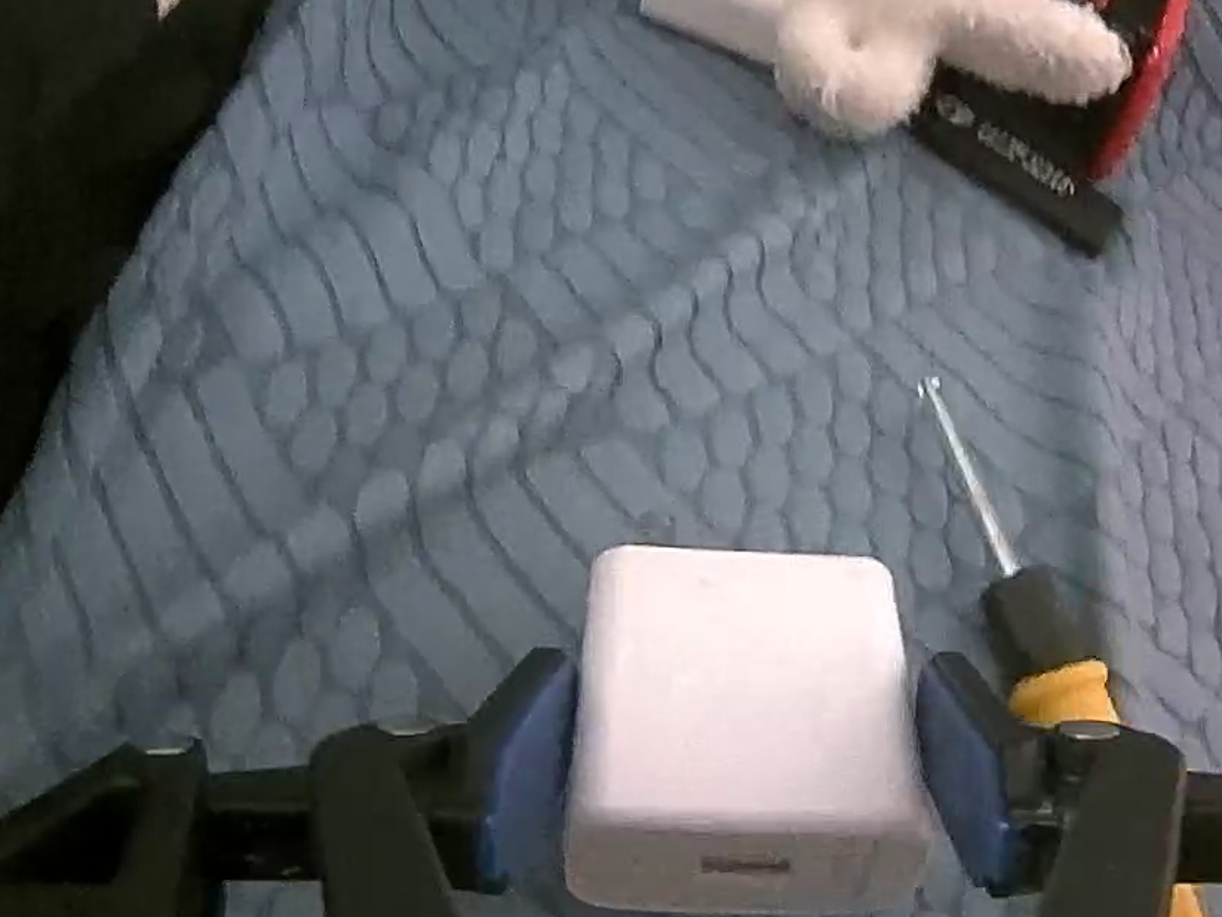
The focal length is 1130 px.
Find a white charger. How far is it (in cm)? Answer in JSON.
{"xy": [748, 735], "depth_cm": 13.4}
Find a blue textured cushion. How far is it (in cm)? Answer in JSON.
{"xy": [500, 287], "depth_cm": 22.6}
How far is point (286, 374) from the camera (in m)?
0.198
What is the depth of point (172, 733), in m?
0.157
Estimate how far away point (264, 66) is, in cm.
22.0
